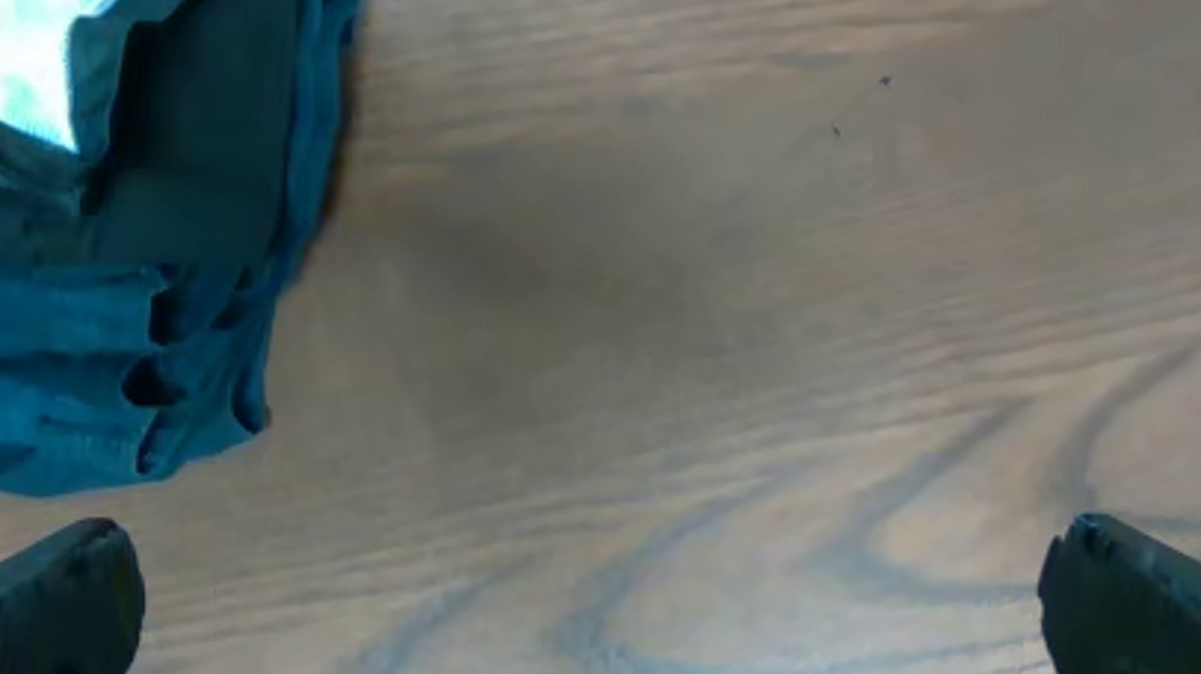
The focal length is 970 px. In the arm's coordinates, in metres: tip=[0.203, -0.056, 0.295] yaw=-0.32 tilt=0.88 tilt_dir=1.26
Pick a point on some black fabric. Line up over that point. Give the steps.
Black fabric: pixel (184, 193)
Where the gripper would land: (601, 637)
Offset right in the picture ≈ -0.163 m
Offset up in the picture ≈ 0.157 m
Picture right, in the arm's axes = (cos(yaw), sin(yaw)) = (cos(-0.32), sin(-0.32)) = (0.949, -0.315)
Picture up, in the arm's axes = (-sin(yaw), cos(yaw)) = (0.315, 0.949)
Move = offset right * picture right + offset up * picture up = -0.163 * (0.949, -0.315) + 0.157 * (0.315, 0.949) = (-0.105, 0.200) m
New position = tip + move = (0.203, -0.056) + (-0.105, 0.200) = (0.098, 0.144) m
Length of the move = sqrt((-0.105)^2 + 0.200^2) = 0.226 m
Lined up to begin with (within 0.02 m)? 0.226 >= 0.02, so no
